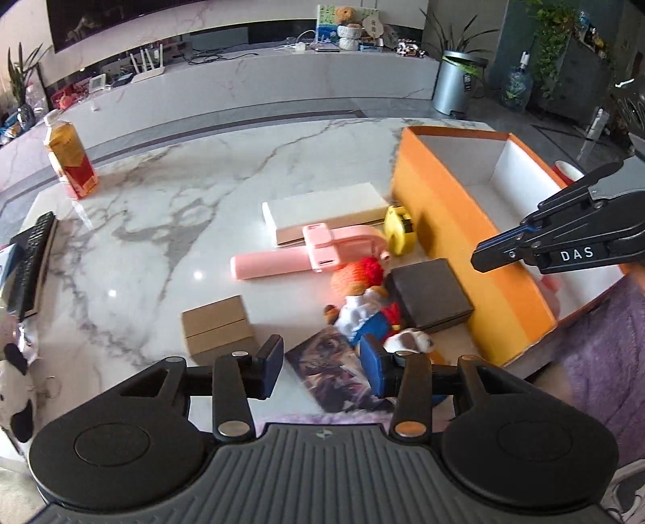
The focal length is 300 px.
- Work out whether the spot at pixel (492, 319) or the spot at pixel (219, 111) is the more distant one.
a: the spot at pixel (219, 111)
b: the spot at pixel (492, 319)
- a
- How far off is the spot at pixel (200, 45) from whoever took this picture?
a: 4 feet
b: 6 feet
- a
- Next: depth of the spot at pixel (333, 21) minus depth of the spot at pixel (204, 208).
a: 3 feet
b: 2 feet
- a
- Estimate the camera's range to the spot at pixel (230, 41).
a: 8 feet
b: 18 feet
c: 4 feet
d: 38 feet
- c
